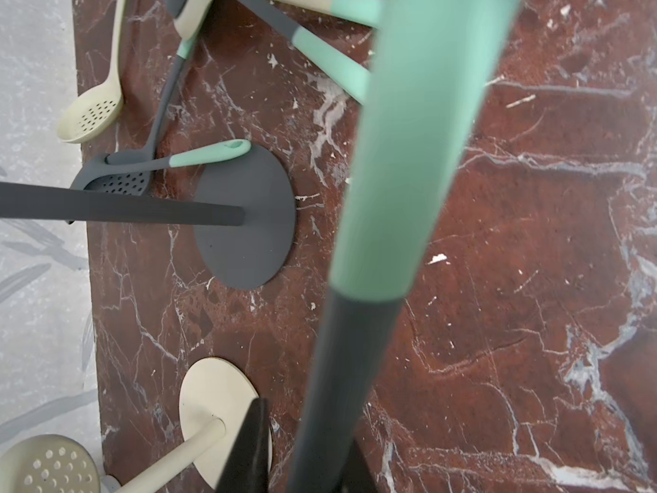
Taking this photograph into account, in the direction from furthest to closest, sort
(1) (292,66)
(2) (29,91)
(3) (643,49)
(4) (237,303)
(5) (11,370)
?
(2) (29,91), (5) (11,370), (4) (237,303), (1) (292,66), (3) (643,49)

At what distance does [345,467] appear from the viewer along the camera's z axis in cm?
6.9

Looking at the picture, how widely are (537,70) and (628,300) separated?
5.32 inches

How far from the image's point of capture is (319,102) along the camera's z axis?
27.4 centimetres

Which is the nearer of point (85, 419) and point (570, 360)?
point (570, 360)

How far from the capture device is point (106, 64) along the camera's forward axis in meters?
0.432

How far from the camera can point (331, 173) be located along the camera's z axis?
0.273 meters

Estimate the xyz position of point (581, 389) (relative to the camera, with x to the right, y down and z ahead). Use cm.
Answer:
(14.8, 7.8, 20.5)

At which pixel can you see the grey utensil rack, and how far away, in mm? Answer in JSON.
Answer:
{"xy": [244, 215], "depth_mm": 314}

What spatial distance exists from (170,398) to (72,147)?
0.421m

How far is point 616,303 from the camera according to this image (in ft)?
0.640

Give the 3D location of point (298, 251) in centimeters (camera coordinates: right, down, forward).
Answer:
(-2.9, 0.3, 29.3)

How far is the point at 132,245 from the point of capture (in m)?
0.421

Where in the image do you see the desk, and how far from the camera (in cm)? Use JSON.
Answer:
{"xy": [537, 246], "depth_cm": 21.0}

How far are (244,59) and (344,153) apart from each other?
150 millimetres

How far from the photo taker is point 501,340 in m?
0.223

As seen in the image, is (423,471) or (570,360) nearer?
(570,360)

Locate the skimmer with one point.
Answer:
[405, 147]

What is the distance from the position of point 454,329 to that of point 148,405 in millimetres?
405

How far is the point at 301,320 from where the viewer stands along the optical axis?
0.970 ft

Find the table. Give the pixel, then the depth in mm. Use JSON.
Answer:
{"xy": [562, 196], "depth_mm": 203}
